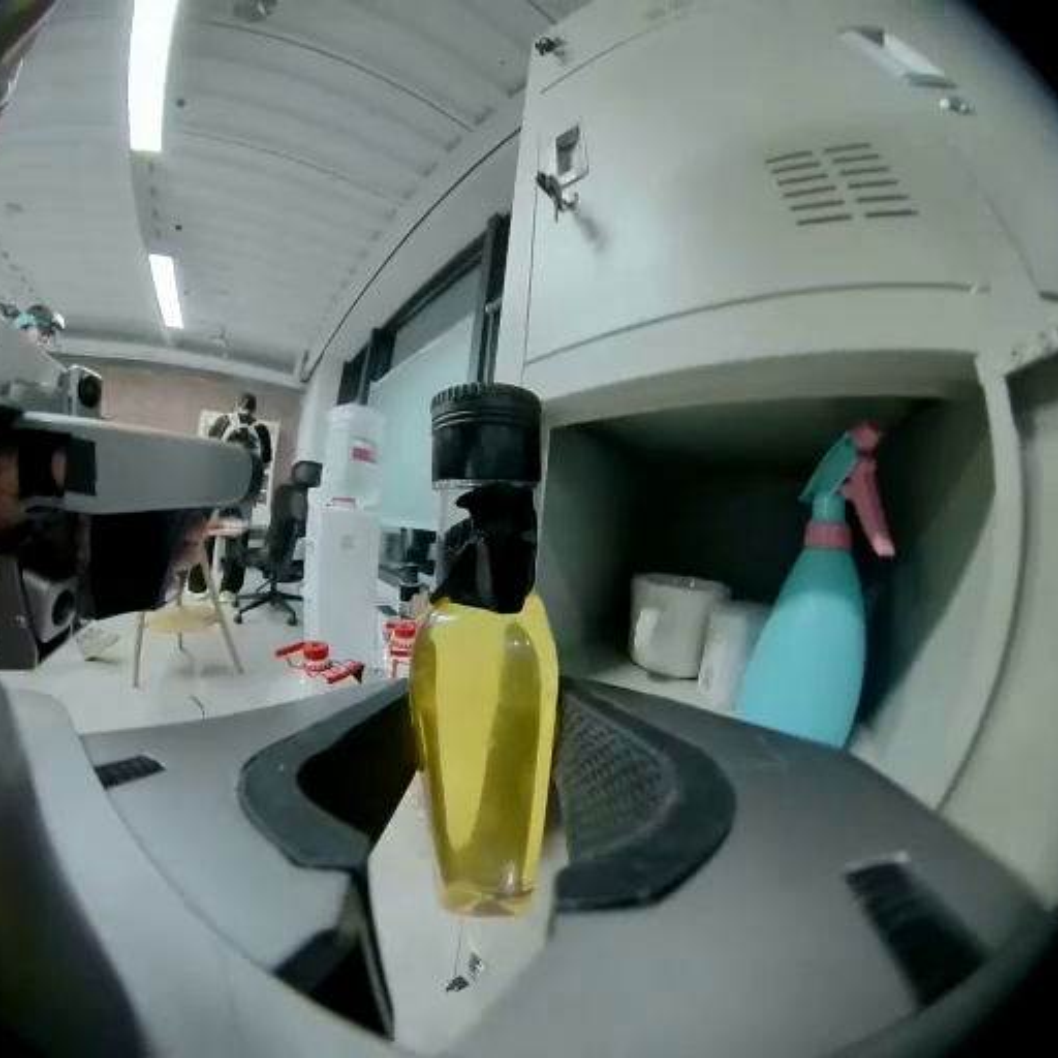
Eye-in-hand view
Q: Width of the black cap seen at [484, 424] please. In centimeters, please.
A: Somewhere near 3.2 centimeters.
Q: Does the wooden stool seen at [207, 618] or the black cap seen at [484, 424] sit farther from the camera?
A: That's the wooden stool.
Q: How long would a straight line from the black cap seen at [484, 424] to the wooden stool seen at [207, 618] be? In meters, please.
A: Estimated: 1.737 meters.
